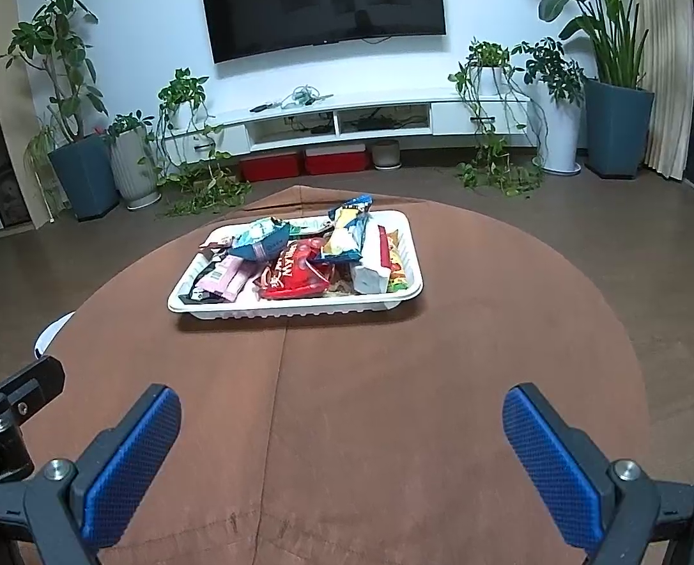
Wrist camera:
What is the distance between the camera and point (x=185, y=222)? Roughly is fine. about 197cm
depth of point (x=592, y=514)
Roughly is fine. about 6cm
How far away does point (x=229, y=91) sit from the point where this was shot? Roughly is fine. about 208cm
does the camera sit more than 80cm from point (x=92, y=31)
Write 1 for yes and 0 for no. 1
